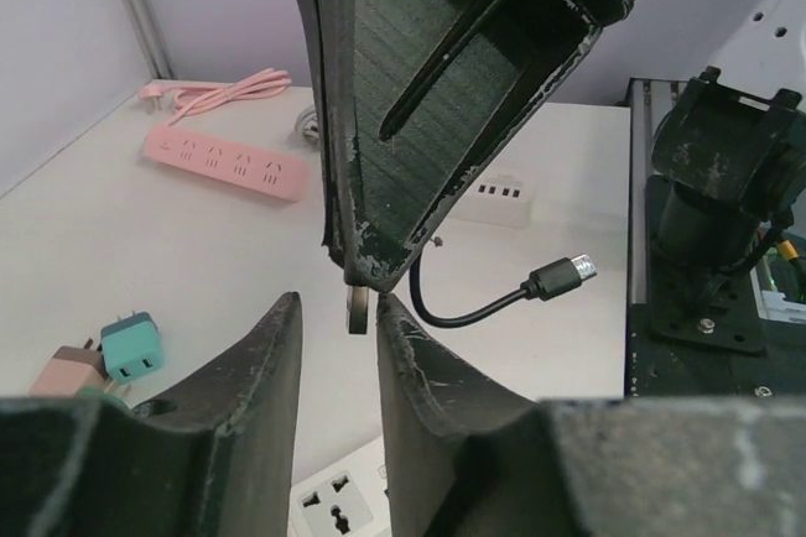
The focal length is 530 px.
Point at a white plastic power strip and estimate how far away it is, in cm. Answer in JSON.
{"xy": [497, 199], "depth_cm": 48.4}
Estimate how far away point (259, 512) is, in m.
0.070
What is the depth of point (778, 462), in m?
0.032
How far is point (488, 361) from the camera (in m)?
0.393
